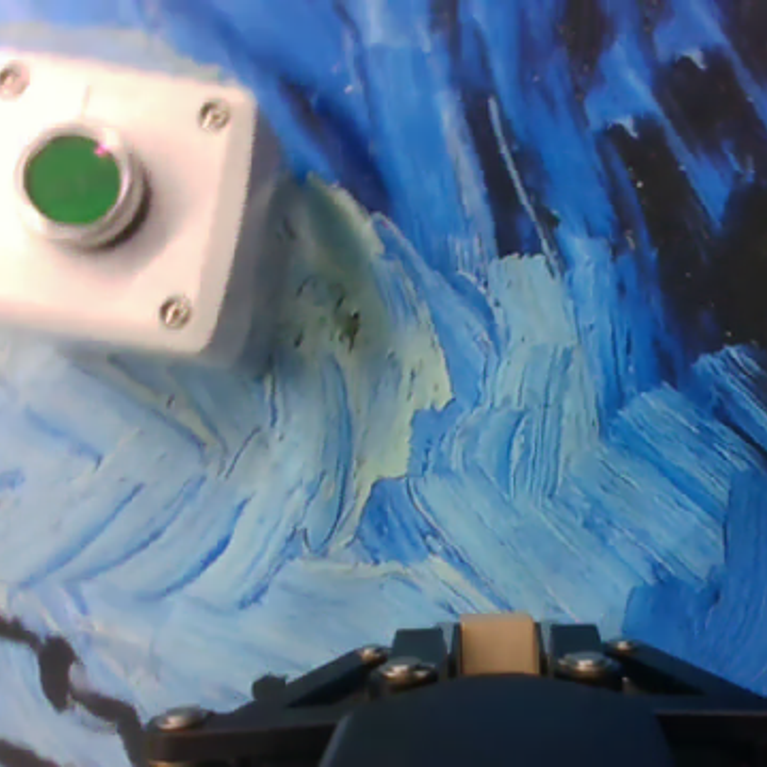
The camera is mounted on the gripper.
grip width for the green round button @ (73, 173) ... 0.8 inches
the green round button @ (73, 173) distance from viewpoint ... 8.8 inches
